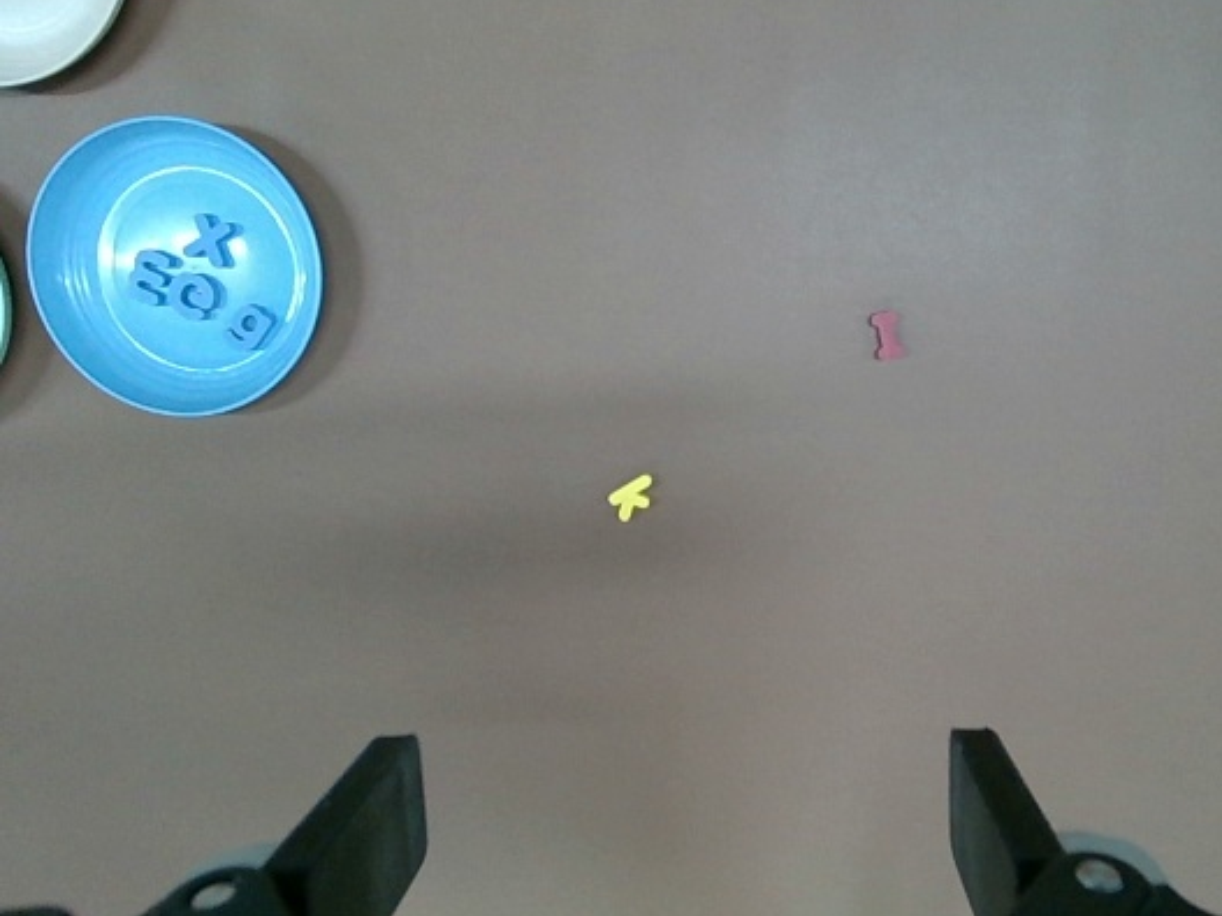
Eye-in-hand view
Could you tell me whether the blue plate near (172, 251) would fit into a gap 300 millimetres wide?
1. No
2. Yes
2
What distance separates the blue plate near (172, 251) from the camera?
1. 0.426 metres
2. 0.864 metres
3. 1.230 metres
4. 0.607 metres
4
